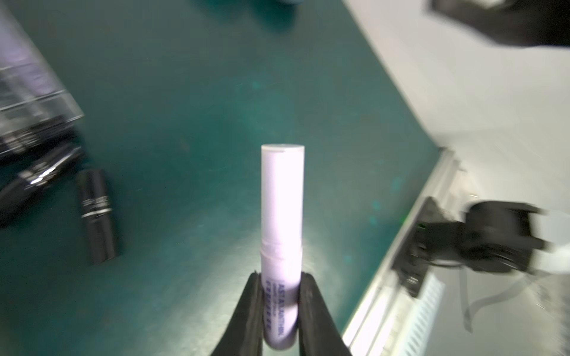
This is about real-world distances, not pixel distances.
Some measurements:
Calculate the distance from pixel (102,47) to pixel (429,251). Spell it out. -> Five hundred forty-one millimetres.
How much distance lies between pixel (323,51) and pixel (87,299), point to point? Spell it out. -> Four hundred seventy-six millimetres.
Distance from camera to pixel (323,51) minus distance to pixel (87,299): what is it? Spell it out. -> Two hundred thirty-seven millimetres.
